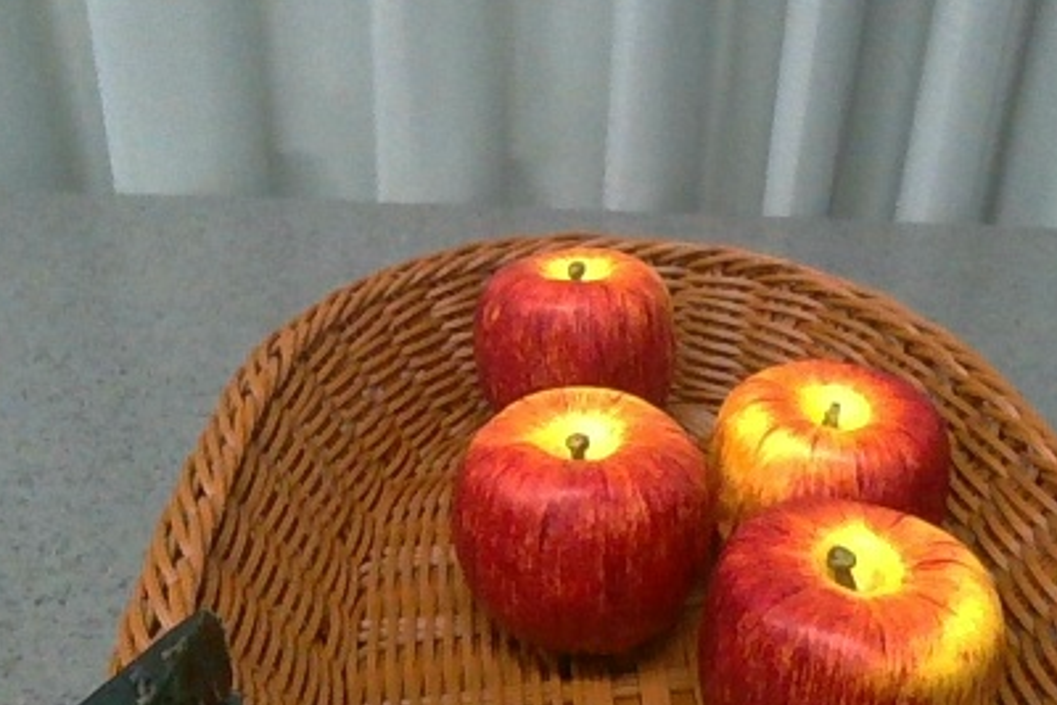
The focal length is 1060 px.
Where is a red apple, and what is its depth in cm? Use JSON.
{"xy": [572, 318], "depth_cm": 33.9}
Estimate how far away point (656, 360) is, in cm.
35.6
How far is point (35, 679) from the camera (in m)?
0.298
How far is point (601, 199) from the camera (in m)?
0.673
